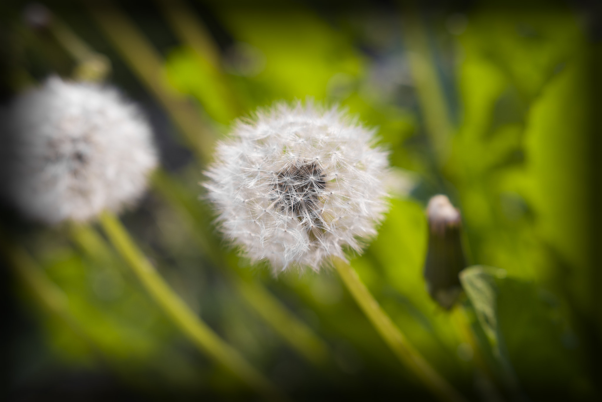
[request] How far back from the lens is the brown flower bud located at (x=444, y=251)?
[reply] About 0.126m.
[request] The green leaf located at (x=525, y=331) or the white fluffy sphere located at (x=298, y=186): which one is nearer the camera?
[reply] The white fluffy sphere, I think.
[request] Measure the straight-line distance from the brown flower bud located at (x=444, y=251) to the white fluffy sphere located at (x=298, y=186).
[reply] Roughly 0.041m.
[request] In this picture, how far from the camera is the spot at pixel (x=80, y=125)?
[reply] 0.153m, roughly.
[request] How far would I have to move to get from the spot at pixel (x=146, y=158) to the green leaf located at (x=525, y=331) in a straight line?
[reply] I get 0.126m.
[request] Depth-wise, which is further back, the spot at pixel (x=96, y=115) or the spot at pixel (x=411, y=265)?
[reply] My answer is the spot at pixel (x=411, y=265).
